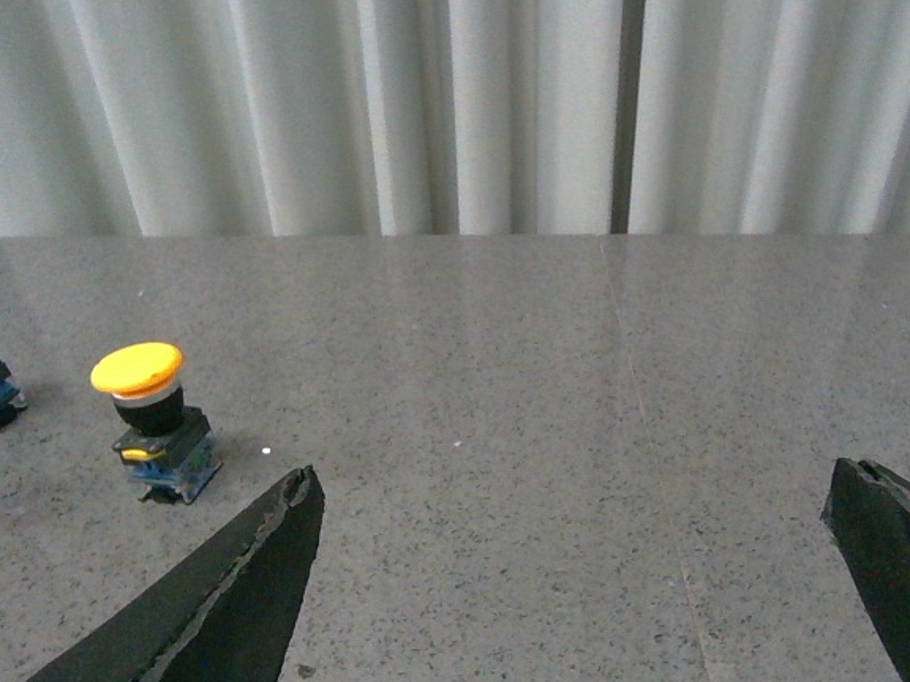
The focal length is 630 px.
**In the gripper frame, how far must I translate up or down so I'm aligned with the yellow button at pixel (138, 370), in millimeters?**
down 88 millimetres

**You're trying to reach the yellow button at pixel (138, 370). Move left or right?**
left

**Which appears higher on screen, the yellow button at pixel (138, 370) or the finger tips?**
the yellow button at pixel (138, 370)

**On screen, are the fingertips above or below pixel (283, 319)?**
below

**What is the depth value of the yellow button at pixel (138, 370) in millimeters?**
291 millimetres

